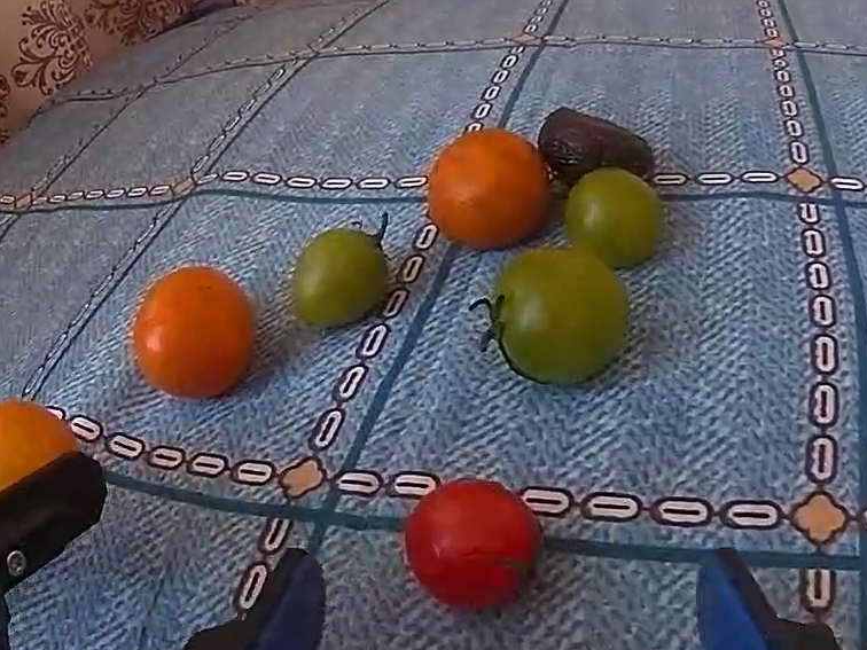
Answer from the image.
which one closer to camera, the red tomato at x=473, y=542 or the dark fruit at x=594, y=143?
The red tomato
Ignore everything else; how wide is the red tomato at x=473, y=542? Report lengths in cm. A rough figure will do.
3 cm
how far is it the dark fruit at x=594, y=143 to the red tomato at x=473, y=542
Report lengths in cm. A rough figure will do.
13 cm
